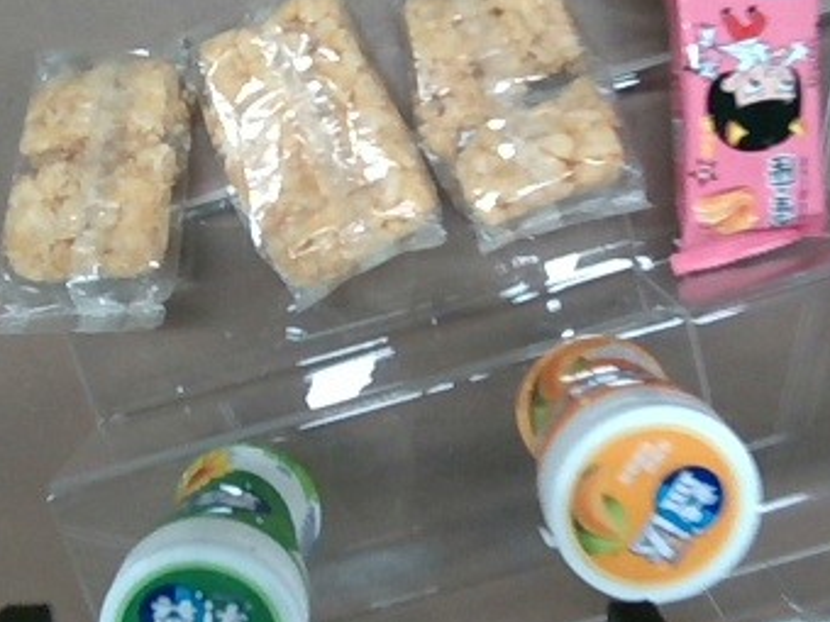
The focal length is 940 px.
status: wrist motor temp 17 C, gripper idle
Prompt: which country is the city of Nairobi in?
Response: Kenya

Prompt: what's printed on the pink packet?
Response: It has a cartoon face with black hair, along with some lettering.

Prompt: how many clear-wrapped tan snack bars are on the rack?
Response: There are three clear-wrapped snack bars.

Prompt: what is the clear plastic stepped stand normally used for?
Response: It's normally used to display or organize small items on tiers.

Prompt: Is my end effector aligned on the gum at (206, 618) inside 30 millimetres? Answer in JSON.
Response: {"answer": false}

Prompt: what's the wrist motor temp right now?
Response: 17 C

